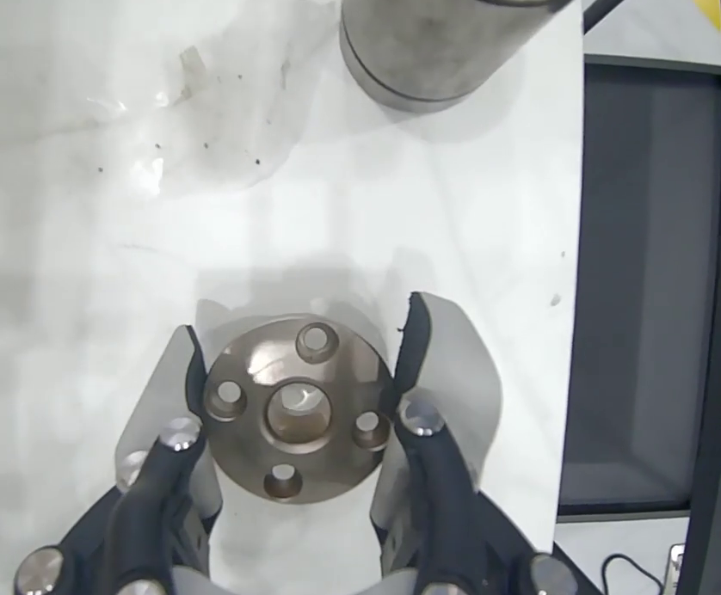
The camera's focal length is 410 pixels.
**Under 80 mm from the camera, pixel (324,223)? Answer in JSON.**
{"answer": false}

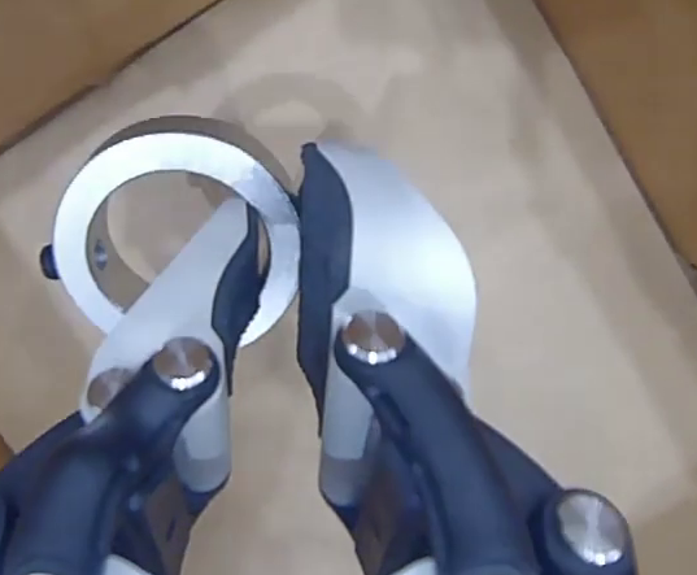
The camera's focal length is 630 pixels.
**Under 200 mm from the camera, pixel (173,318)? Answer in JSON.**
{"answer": true}

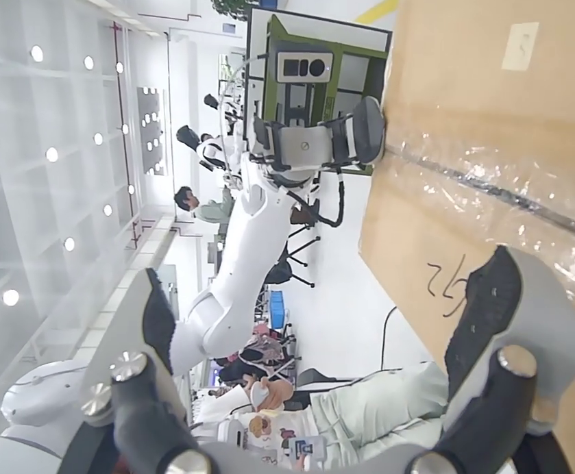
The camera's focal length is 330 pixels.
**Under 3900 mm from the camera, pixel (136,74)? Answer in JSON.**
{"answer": false}

